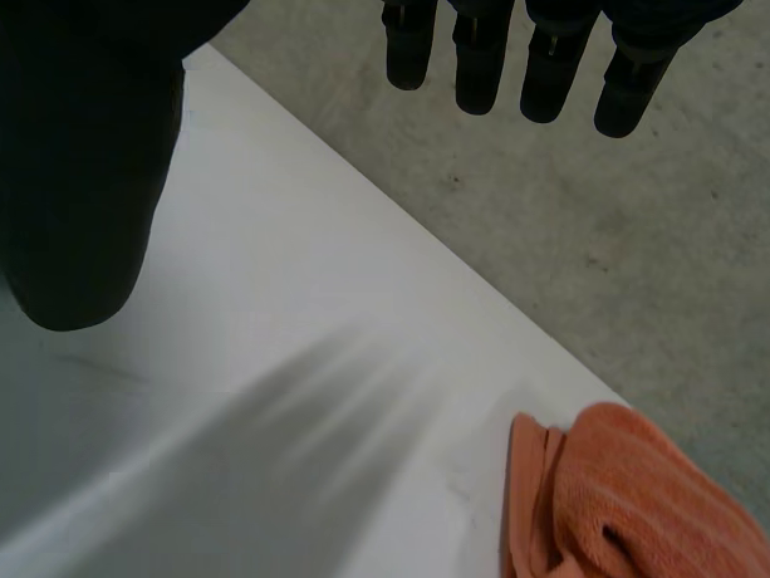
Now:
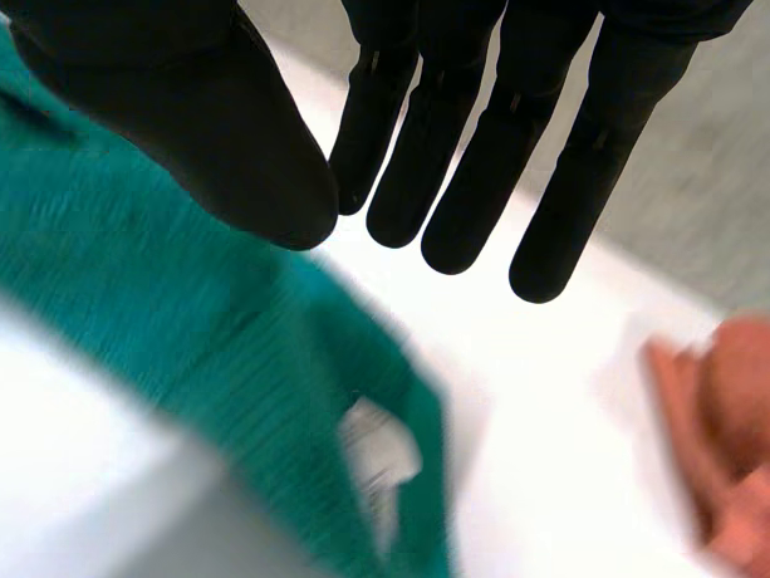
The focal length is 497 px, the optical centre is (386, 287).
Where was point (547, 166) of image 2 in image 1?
[470, 222]
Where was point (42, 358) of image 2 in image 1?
out of view
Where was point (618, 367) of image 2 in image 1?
[480, 438]
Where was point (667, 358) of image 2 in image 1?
[531, 434]
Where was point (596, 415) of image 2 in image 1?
[437, 487]
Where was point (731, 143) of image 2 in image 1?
[635, 233]
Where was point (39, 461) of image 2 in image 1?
out of view
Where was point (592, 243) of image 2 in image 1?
[500, 303]
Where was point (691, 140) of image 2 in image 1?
[602, 223]
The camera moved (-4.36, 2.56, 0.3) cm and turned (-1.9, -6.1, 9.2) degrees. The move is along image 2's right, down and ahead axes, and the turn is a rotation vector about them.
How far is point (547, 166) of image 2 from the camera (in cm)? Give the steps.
Match in image 1: (470, 222)
Lens distortion: small
With the camera's turn undone = (470, 222) rotated by (1.9, 6.1, -9.2) degrees = (513, 186)
Parallax in x = 513 - 547 = -34 px
Pixels from centre = 513 - 386 = 127 px
Depth = (focal length * move right - pixels from centre * move ahead) / parallax = (497 * (-4.36) - 127 * 0.3) / (-34) = (-2166.92 - 38.1) / (-34) = -2205.02 / (-34) = 64.9 cm
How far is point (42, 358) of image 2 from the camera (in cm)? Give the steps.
Match in image 1: out of view, so can't triangulate
Estimated depth ~ 17.3 cm
